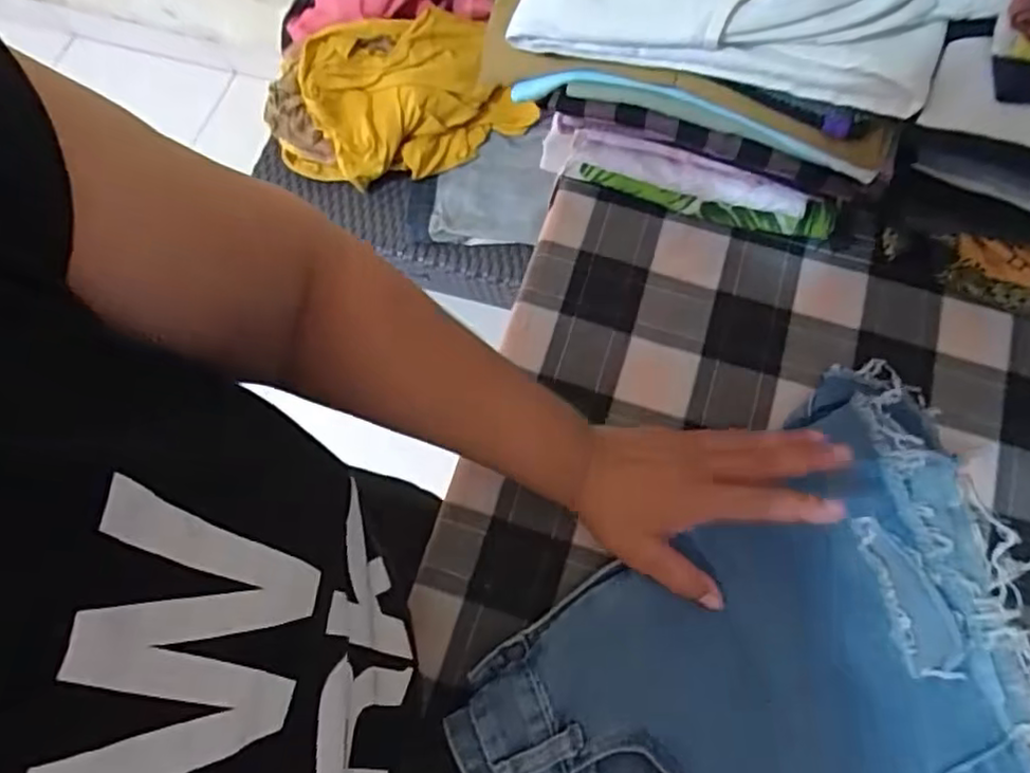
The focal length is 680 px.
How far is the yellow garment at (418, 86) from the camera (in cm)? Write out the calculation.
Edges: (281, 155), (537, 107)
Physical span ≈ 36.4 cm
Apparent span = √((537 − 281)² + (155 − 107)²) = 260 px
Distance from the camera = focal length × physical span ÷ apparent span = 680 × 36.4 ÷ 260 = 95.2 cm
